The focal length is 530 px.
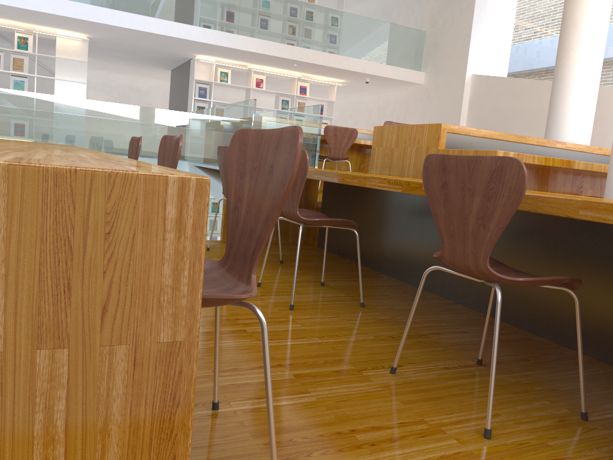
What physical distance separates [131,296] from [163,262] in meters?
0.04

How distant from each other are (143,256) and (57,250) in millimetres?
69

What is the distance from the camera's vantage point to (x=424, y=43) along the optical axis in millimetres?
10022

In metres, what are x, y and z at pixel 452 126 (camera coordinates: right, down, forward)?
(0.90, -0.64, 3.26)

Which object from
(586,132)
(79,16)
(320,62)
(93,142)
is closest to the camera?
(93,142)

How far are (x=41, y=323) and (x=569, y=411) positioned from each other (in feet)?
4.97

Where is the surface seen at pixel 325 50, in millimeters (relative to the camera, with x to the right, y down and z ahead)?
(326, -3100, 9180)

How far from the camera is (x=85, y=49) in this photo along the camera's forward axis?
28.1ft

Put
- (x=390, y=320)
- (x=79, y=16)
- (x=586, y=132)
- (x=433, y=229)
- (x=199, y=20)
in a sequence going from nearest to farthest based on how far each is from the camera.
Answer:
(x=390, y=320)
(x=433, y=229)
(x=586, y=132)
(x=79, y=16)
(x=199, y=20)

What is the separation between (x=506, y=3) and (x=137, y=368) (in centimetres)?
971

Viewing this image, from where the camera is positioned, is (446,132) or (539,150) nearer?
(446,132)

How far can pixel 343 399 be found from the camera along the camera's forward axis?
4.76 ft

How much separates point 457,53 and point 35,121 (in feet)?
25.3

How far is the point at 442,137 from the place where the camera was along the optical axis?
3235 millimetres

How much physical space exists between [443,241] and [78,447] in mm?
1231

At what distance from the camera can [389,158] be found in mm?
3701

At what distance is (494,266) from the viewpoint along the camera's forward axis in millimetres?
1640

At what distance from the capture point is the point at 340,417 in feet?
4.42

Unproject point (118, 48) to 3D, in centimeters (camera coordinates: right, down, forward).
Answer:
(-331, -319, 933)

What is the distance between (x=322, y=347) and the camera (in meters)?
1.86

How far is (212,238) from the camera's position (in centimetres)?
1002

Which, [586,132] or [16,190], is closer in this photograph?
[16,190]

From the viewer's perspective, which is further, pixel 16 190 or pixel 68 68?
pixel 68 68
